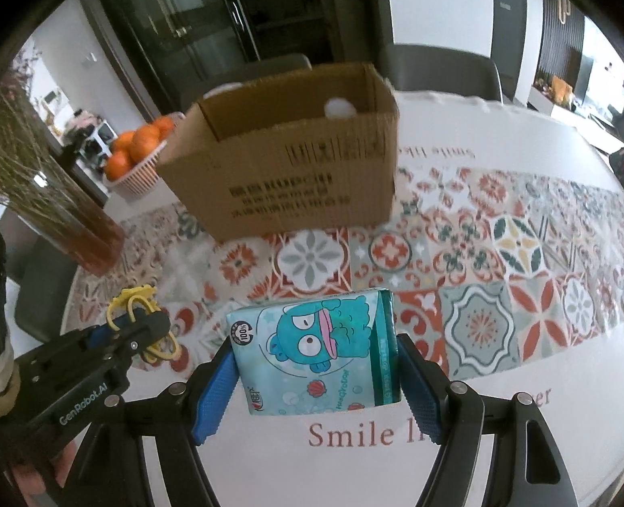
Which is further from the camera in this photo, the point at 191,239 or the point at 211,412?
the point at 191,239

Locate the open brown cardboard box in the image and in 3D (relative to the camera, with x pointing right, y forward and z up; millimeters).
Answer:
(296, 172), at (-14, 221, 75)

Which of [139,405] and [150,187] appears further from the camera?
[150,187]

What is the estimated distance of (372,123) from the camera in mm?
171

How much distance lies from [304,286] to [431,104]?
0.490 metres

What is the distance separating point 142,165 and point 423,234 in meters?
0.520

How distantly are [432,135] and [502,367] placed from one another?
380mm

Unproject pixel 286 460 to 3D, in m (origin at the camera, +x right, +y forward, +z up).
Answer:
(-0.026, 0.179, -0.200)

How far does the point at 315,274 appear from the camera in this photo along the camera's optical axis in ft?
0.908

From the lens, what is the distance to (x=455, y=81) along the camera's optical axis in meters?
0.461

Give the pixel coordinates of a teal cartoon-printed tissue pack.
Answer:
[317, 350]

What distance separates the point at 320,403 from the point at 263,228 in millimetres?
239

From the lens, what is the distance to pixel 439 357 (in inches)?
8.02

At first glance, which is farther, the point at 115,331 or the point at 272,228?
the point at 272,228

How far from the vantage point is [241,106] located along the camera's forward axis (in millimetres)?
288

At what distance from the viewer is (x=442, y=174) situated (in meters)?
0.319

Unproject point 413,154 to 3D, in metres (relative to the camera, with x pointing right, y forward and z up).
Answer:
(0.160, 0.350, 0.159)

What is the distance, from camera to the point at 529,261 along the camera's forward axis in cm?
22.6

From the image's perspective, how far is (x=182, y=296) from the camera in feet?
0.979
